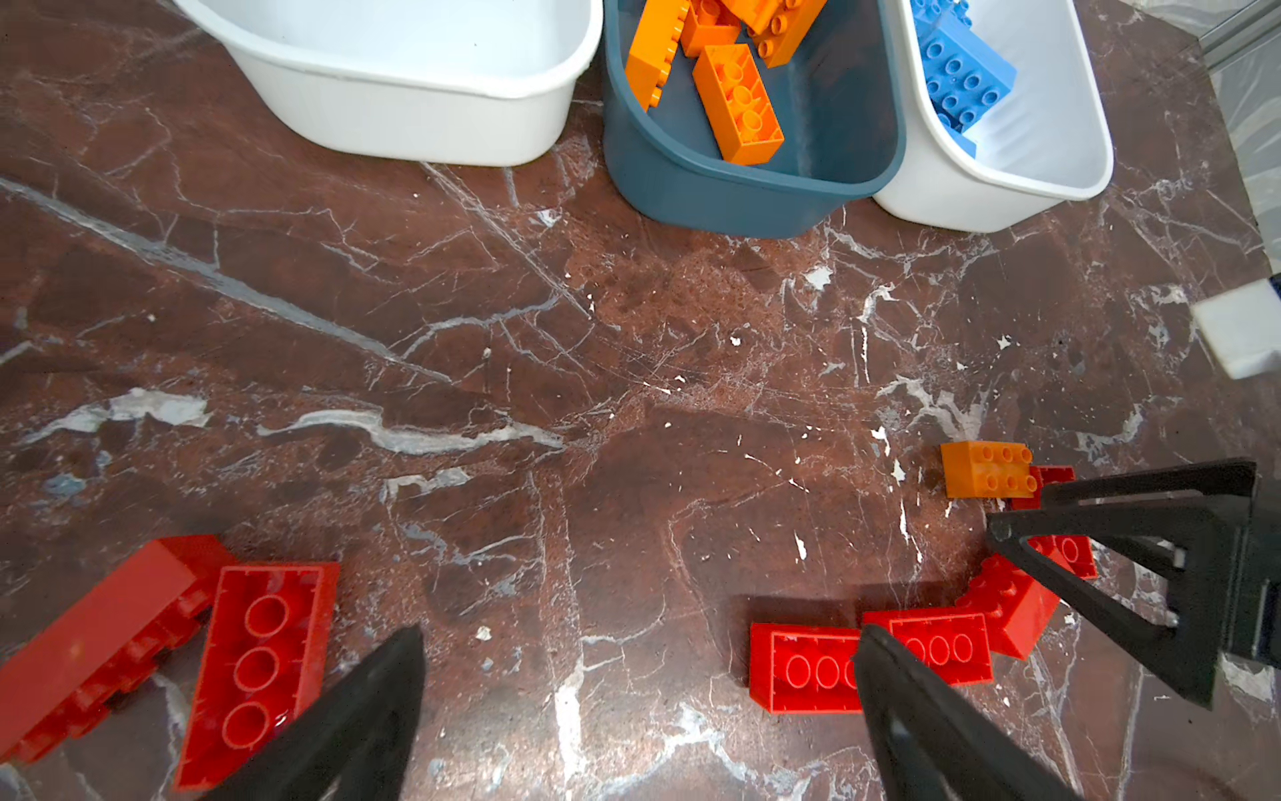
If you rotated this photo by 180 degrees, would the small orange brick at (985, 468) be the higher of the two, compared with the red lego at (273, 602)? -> no
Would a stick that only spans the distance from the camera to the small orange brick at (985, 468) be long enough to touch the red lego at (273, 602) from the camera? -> yes
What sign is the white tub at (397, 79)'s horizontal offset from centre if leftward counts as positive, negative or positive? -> positive
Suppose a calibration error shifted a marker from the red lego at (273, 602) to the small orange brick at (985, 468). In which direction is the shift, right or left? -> right
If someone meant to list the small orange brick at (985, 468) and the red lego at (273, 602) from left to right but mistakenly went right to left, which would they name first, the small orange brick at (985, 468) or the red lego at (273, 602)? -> the small orange brick
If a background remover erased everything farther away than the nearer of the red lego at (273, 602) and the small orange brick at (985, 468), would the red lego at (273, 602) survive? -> yes
